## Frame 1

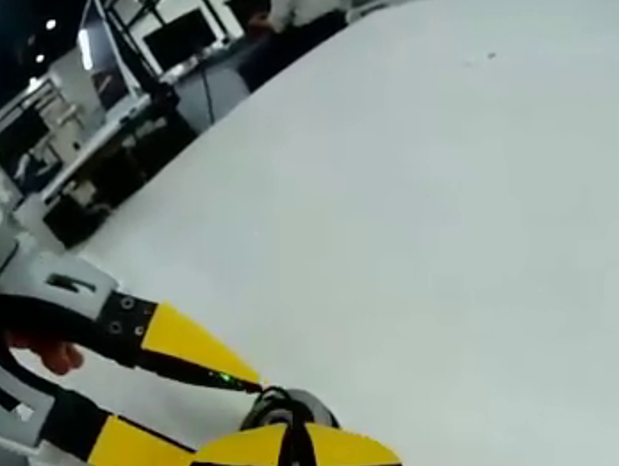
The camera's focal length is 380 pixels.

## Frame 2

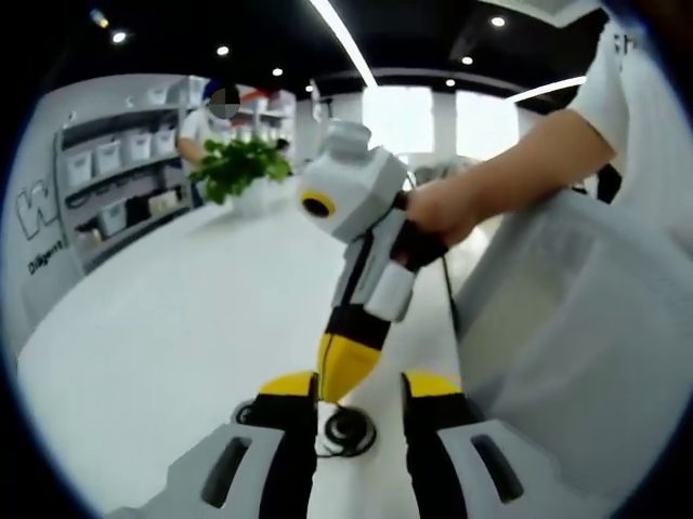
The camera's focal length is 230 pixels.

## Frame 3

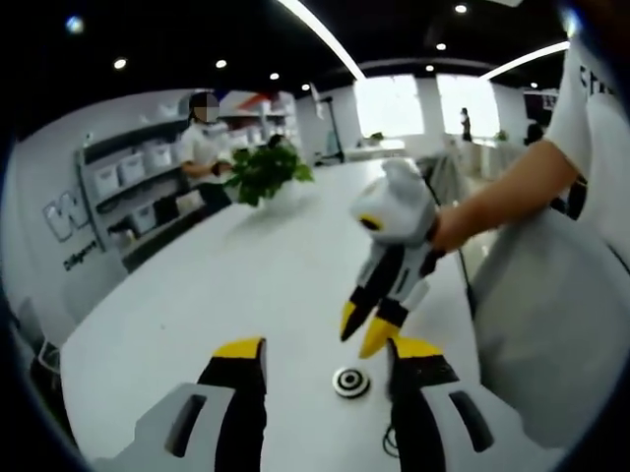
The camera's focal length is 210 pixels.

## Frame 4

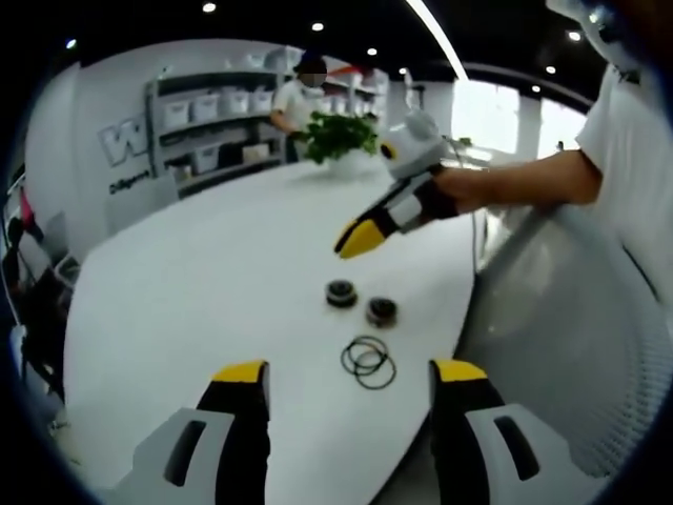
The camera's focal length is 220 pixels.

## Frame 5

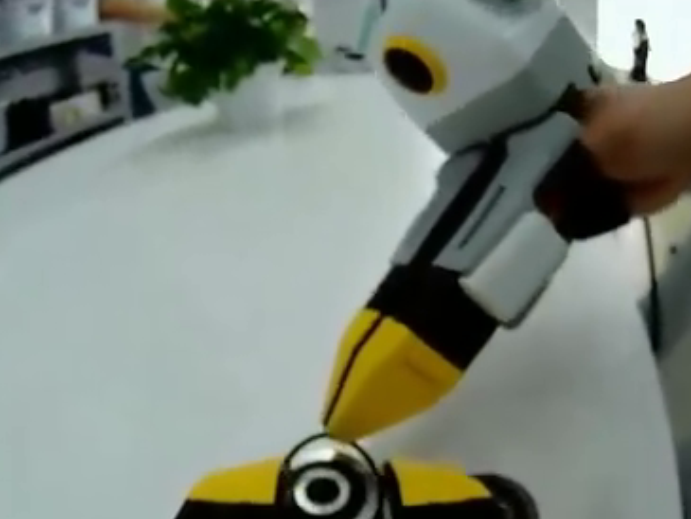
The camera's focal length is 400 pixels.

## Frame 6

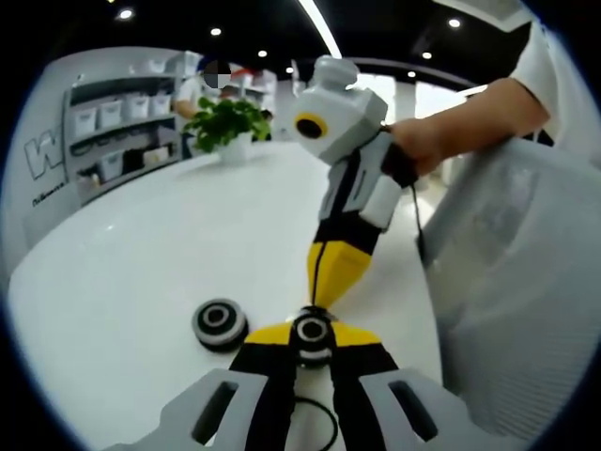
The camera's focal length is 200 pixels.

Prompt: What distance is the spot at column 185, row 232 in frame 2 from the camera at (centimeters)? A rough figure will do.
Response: Approx. 68 centimetres

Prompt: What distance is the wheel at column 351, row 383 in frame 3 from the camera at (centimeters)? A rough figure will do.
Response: Approx. 20 centimetres

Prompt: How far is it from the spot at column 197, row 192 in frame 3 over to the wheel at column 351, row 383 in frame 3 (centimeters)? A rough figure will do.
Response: Approx. 273 centimetres

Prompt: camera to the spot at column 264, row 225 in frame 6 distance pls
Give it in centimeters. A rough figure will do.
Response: Approx. 29 centimetres

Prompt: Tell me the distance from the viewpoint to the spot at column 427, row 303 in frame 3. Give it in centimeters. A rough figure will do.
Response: Approx. 30 centimetres

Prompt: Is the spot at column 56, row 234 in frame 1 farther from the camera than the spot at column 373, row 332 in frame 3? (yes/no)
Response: Yes

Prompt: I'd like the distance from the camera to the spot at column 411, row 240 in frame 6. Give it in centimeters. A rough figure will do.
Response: Approx. 25 centimetres

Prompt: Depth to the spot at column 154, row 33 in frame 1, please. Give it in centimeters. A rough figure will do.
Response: Approx. 213 centimetres

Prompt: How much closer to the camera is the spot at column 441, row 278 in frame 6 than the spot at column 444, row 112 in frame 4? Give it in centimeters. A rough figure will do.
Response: 358 centimetres

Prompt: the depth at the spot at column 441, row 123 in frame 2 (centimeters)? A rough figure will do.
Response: Approx. 402 centimetres

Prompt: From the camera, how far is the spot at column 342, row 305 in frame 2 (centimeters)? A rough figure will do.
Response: Approx. 17 centimetres

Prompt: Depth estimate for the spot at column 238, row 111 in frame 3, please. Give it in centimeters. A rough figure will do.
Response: Approx. 251 centimetres

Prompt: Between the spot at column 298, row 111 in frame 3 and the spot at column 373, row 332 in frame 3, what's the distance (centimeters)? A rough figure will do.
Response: Approx. 538 centimetres

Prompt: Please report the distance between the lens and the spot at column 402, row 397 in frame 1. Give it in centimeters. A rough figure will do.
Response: Approx. 14 centimetres

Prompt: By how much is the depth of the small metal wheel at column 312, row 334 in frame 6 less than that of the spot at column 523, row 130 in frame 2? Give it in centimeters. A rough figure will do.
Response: 328 centimetres

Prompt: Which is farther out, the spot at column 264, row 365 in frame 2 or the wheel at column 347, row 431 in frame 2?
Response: The spot at column 264, row 365 in frame 2

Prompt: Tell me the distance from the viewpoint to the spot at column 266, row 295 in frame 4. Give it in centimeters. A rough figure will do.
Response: Approx. 32 centimetres

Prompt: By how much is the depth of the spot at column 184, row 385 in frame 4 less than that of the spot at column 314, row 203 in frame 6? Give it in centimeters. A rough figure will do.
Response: 18 centimetres

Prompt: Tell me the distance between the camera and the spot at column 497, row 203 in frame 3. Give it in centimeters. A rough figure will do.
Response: Approx. 20 centimetres

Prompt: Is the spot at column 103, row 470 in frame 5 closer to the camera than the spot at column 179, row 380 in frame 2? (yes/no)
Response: Yes

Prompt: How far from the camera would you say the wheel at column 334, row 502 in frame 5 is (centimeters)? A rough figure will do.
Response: Approx. 11 centimetres

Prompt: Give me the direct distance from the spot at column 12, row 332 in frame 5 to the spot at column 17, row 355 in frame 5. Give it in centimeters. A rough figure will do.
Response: Approx. 4 centimetres

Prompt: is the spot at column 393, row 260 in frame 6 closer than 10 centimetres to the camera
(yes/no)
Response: No

